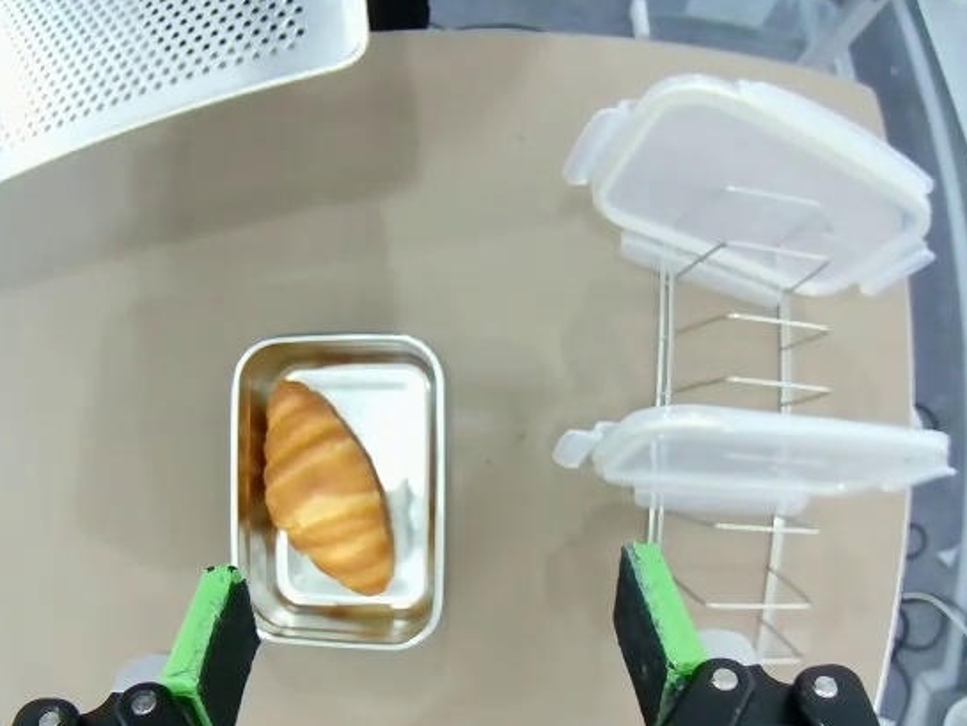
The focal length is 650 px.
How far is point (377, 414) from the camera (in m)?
0.424
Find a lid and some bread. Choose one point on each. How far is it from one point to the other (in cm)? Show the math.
Lid: pixel (747, 174), depth ≈ 29.8 cm
Bread: pixel (325, 499), depth ≈ 38.0 cm
Difference in the image plane ≈ 29.1 cm
Depth difference = 38.0 − 29.8 = 8.2 cm
Total distance = √(difference in the image plane² + depth difference²) = √(29.1² + 8.2²) = 30.2 cm
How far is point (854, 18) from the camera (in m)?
0.602
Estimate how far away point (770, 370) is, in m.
0.401
